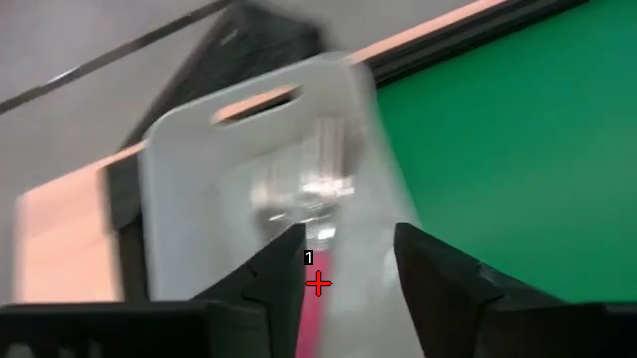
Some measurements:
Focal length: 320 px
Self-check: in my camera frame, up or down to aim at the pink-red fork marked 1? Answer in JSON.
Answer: {"result": "down"}
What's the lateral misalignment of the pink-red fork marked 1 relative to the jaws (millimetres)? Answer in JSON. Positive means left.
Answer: {"left_mm": 12}
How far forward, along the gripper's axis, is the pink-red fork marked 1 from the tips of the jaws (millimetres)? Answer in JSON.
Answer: {"result_mm": 94}
